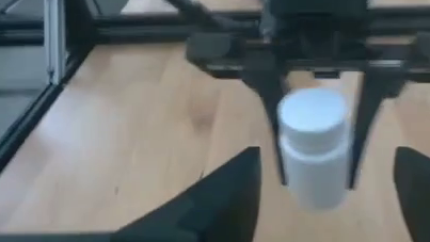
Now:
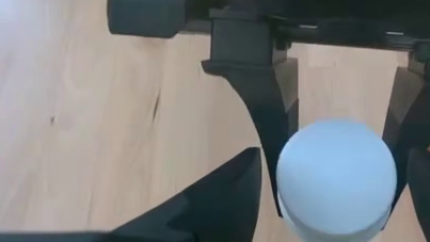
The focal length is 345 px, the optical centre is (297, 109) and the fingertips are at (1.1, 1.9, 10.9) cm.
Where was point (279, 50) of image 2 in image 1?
[282, 74]
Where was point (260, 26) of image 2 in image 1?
[272, 55]
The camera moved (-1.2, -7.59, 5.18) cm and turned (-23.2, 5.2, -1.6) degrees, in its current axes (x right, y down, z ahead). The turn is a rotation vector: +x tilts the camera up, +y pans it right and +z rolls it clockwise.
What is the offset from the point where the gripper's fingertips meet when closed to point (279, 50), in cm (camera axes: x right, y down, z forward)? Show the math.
Match in image 1: (282, 74)
Lens distortion: small
Corrected for the turn = (282, 74) rotated by (23.2, -5.2, 1.6) degrees = (249, -84)
Shift in y = -84 − 50 = -134 px
Pixels from centre = -84 − 109 = -193 px
Depth = (focal length × move down − pixels from centre × move ahead) ÷ shift = (345 × (-7.59) − (-193) × 5.18) ÷ (-134) = (-2618.55 − (-999.74)) ÷ (-134) = -1618.81 ÷ (-134) = 12.1 cm
Right of the camera = (x − centre x) × depth ÷ focal length = (279 − 297) × 12.1 ÷ 345 = -0.6 cm
Down from the camera = (y − centre y) × depth ÷ focal length = (50 − 109) × 12.1 ÷ 345 = -2.1 cm
Offset = (right, down, depth) − fingertips = (-0.6, -2.1, 12.1) − (1.1, 1.9, 10.9) = (-1.7, -4.0, 1.2) cm
Would the fingertips close on that exact spot? no
